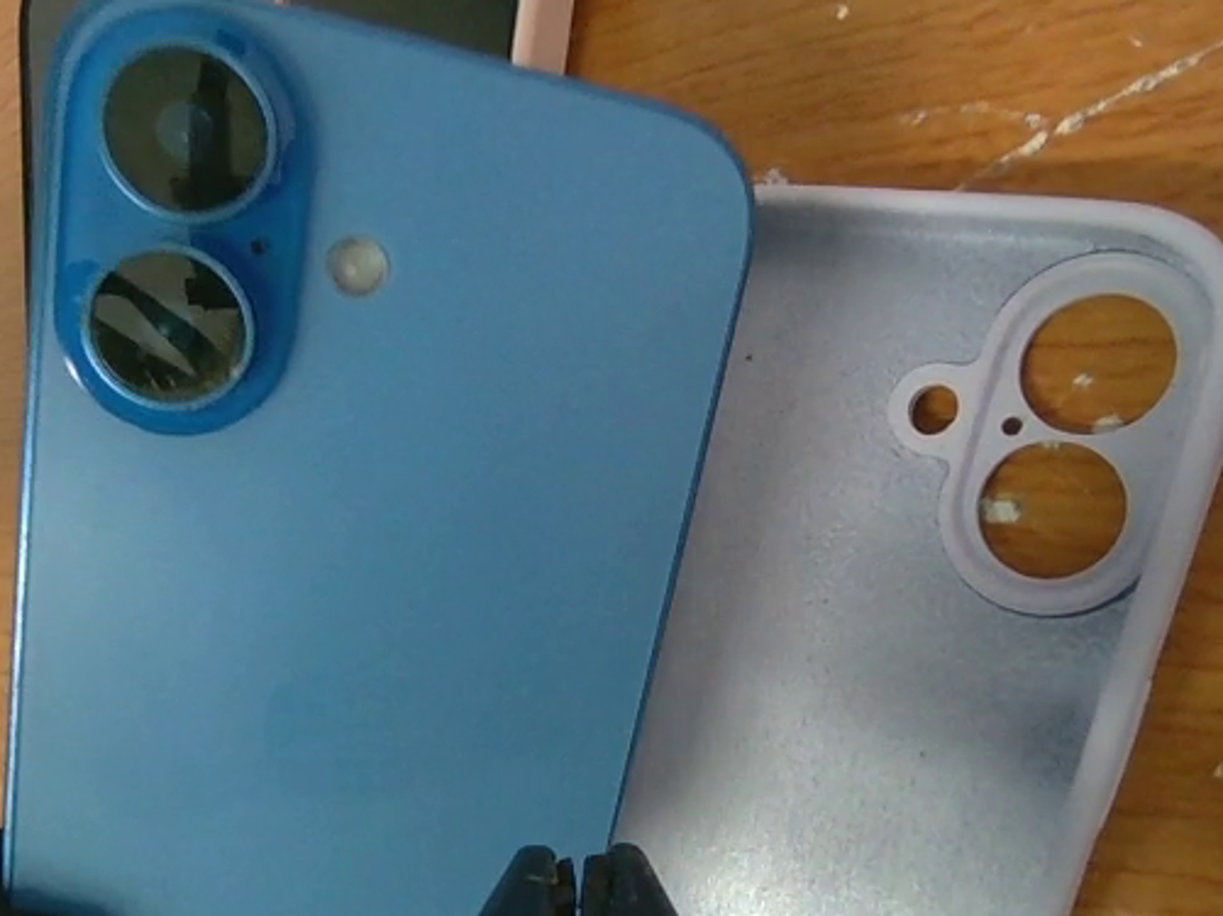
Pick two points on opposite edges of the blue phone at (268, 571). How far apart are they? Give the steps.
Physical size ≈ 7.0 cm
Edge pixels: (21, 560), (667, 590)
Size in the image = sqrt((667 - 21)^2 + (590 - 560)^2) = 647 px
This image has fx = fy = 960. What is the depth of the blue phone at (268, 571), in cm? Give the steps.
Depth = focal length * physical size / size in the image = 960 * 7.0 / 647 = 10.4 cm
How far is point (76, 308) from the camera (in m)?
0.090
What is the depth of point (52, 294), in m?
0.091
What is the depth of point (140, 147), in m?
0.087
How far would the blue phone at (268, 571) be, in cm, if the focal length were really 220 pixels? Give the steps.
Depth = focal length * physical size / size in the image = 220 * 7.0 / 647 = 2.4 cm
